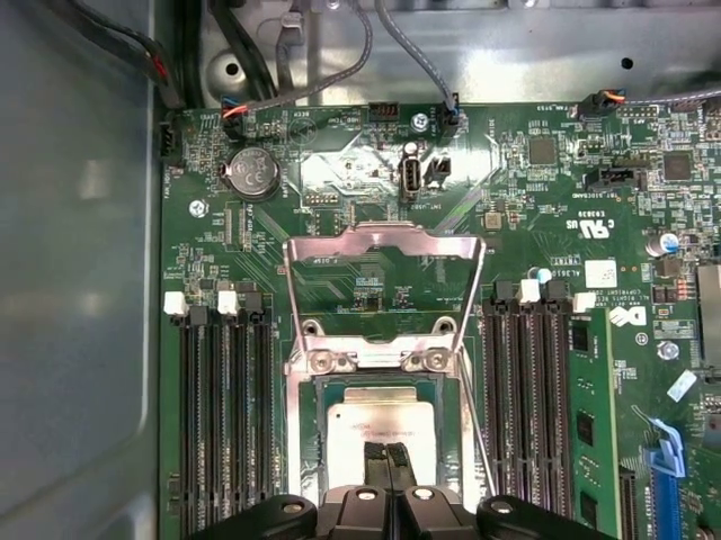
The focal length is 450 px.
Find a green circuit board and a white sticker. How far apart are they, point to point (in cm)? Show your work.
Green circuit board: pixel (509, 180), depth ≈ 18.9 cm
White sticker: pixel (602, 276), depth ≈ 18.6 cm
Difference across the image ≈ 5.6 cm
Depth difference = 18.9 − 18.6 = 0.3 cm
Distance = √(difference across the image² + depth difference²) = √(5.6² + 0.3²) = 5.6 cm
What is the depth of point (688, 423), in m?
0.182
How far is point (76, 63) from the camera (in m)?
0.137
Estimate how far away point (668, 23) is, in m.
0.209
